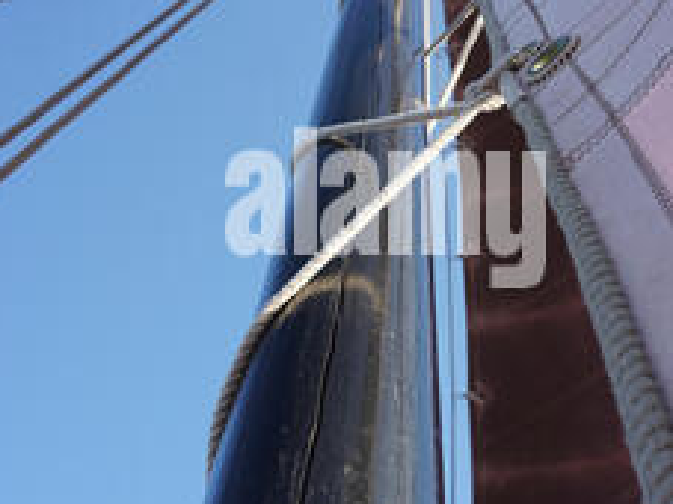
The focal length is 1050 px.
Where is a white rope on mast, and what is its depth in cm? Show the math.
Position in the image: (330, 256)
Opposite edges: (209, 472), (484, 90)
Size in the image = √((484 - 209)² + (472 - 90)²) = 471 px
True size ≈ 38.0 cm
Distance = focal length × true size / size in the image = 1050 × 38.0 / 471 = 84.7 cm
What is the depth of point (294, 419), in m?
0.746
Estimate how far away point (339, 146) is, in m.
1.158
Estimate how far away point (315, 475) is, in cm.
70.3
